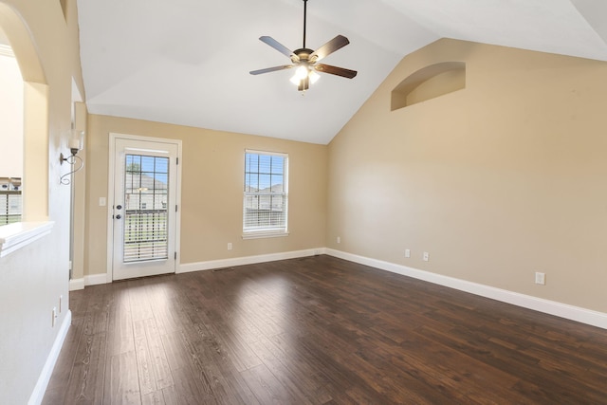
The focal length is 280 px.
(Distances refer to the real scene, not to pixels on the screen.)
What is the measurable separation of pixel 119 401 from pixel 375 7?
444 cm

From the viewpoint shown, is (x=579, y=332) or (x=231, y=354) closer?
(x=231, y=354)

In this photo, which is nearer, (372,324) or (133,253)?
(372,324)

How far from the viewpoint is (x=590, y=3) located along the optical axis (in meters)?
1.94

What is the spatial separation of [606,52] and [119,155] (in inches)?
232

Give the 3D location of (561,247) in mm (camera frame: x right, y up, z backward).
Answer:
(2892, -501, -3129)

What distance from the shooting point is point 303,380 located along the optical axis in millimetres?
2004

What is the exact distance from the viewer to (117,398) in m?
1.81

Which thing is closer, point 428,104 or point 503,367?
point 503,367

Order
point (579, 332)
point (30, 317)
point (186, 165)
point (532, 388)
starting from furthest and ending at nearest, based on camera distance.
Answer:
point (186, 165) → point (579, 332) → point (532, 388) → point (30, 317)

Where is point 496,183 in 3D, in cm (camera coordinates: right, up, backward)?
(252, 25, -364)

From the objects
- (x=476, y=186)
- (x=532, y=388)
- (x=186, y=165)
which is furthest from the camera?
(x=186, y=165)

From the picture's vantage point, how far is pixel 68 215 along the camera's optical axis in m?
2.84

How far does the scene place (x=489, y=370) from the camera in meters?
2.15

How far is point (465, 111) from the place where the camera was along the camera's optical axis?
3941 mm

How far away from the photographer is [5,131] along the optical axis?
11.2 ft

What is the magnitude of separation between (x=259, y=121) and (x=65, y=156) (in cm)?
302

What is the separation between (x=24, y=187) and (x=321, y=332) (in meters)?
2.64

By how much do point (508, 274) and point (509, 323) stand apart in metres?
0.80

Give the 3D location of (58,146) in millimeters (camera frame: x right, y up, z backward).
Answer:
(-2047, 467, -2326)

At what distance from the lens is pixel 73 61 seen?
9.41 feet

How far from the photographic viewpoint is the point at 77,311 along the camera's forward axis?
10.2ft

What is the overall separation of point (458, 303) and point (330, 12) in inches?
156
